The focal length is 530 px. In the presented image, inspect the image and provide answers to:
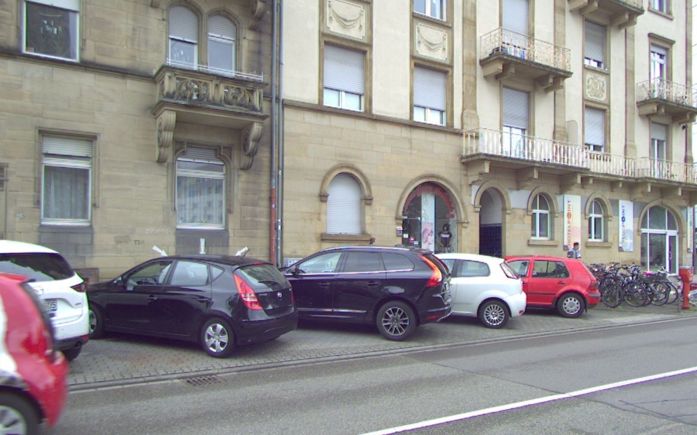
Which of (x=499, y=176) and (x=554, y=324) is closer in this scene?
(x=554, y=324)

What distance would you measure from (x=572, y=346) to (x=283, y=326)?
4895 millimetres

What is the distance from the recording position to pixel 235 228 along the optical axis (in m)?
14.4

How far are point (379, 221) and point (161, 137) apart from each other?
7.28 m

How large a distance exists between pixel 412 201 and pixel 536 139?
5424 millimetres

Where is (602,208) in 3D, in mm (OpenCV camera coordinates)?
(11215, -352, 23769)

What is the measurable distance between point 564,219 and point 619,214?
4.03 metres

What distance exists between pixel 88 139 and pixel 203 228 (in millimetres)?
3464

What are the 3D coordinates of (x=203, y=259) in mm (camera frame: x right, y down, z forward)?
(-4031, 1135, 14477)

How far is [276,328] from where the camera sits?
832 centimetres

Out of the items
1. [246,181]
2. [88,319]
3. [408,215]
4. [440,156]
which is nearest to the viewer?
[88,319]

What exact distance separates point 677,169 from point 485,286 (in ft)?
62.9

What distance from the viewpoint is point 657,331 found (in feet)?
35.4

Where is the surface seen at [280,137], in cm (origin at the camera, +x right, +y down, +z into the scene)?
(-196, -223, 1530)

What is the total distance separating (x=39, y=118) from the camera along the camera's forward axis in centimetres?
1200

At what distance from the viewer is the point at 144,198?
13.2 meters

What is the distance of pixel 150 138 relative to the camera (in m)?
13.3

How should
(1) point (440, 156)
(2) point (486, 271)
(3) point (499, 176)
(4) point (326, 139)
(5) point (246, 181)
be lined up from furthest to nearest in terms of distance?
(3) point (499, 176)
(1) point (440, 156)
(4) point (326, 139)
(5) point (246, 181)
(2) point (486, 271)

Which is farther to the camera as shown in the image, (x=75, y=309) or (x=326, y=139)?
(x=326, y=139)

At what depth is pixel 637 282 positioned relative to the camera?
15.5 meters

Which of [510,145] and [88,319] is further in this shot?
[510,145]

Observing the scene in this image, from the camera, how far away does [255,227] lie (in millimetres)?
14749

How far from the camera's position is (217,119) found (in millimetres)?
14058
